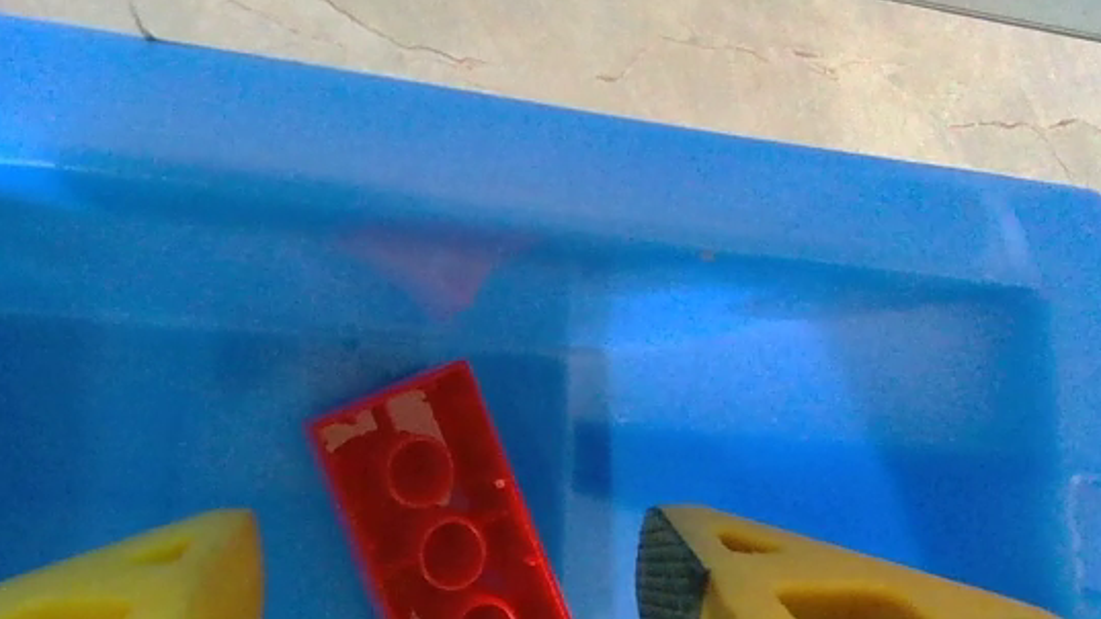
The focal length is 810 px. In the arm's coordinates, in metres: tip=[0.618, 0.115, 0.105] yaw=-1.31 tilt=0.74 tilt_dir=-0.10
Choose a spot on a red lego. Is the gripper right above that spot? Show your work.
Red lego: at (460, 579)
Spot straight below the gripper: (356, 511)
Error right in the image ≈ 0.018 m
Error up in the image ≈ -0.012 m
Image right, in the arm's axes = (cos(yaw), sin(yaw)) = (cos(-1.31), sin(-1.31)) = (0.258, -0.966)
Image up, in the arm's axes = (-sin(yaw), cos(yaw)) = (0.966, 0.258)
Move = error right * image right + error up * image up = 0.018 * (0.258, -0.966) + (-0.012) * (0.966, 0.258) = (-0.007, -0.020) m
Target = tip + move = (0.618, 0.115) + (-0.007, -0.020) = (0.611, 0.095) m
Distance to move = sqrt((-0.007)^2 + (-0.020)^2) = 0.021 m
Lined up (within 0.02 m)? 0.021 >= 0.02, so no
